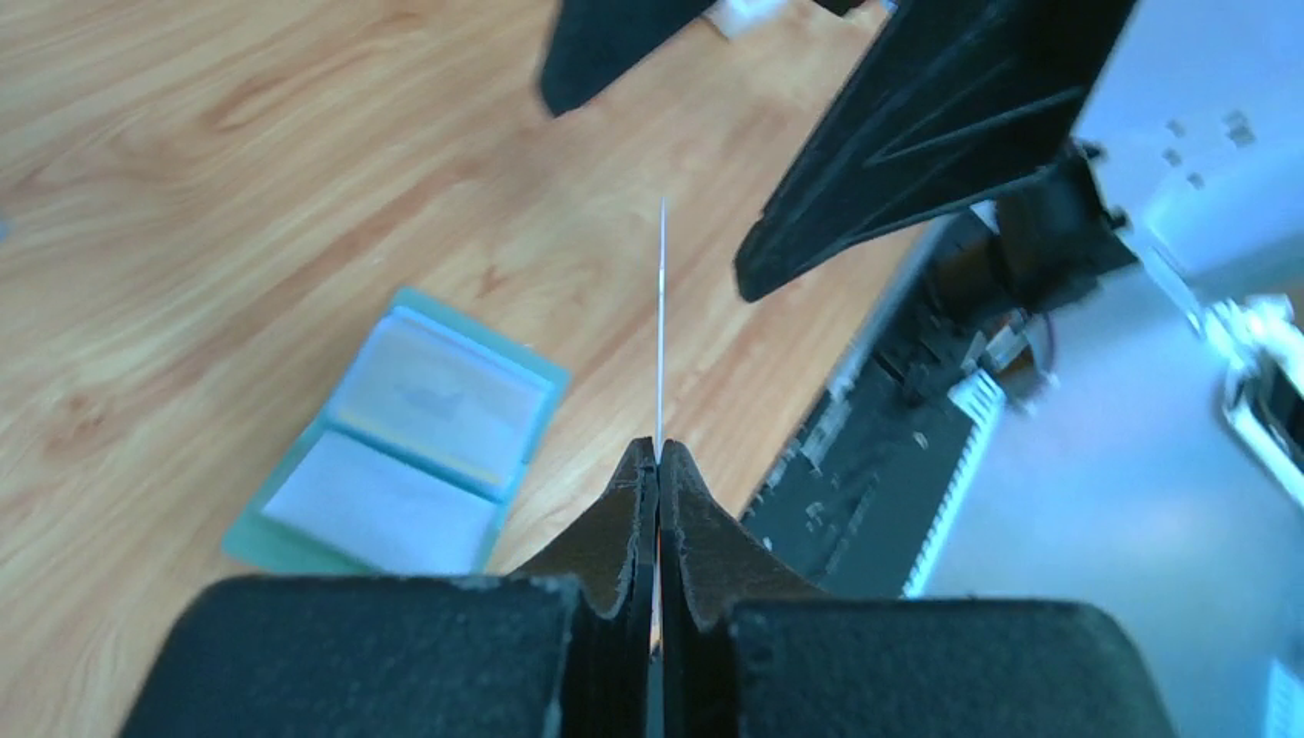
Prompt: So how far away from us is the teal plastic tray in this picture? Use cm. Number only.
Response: 27.0

